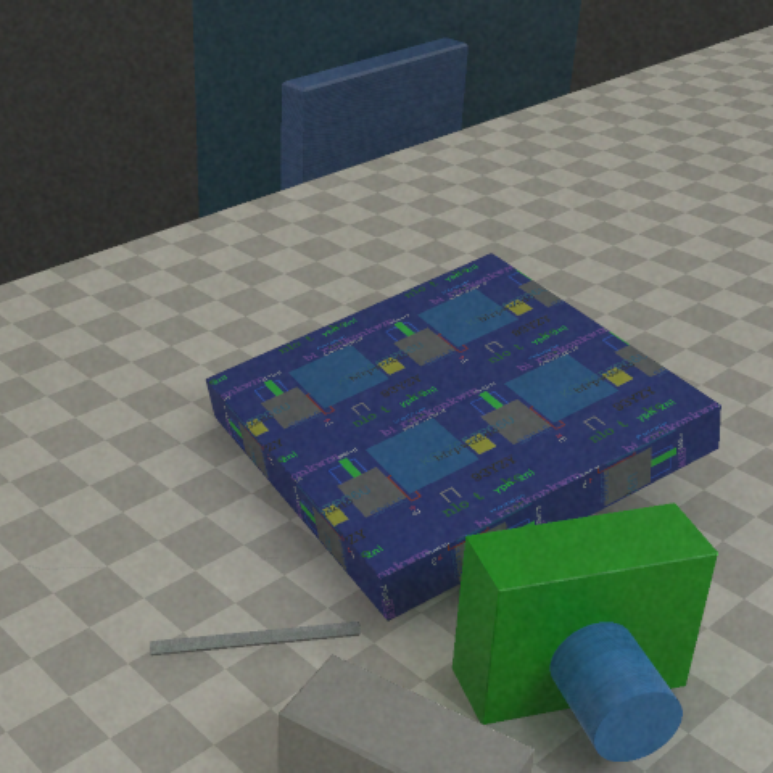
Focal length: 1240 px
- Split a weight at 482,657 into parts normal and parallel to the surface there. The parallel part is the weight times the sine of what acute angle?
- ~90 deg
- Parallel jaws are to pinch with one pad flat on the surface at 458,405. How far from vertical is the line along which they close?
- ~11 deg
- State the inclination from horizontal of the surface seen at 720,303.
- ~0 deg
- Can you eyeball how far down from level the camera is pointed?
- ~31 deg
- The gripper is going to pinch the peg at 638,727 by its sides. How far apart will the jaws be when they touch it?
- ~3.1cm
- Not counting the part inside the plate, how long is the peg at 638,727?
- ~3.3cm
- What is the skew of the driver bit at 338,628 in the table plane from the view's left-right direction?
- ~13 deg
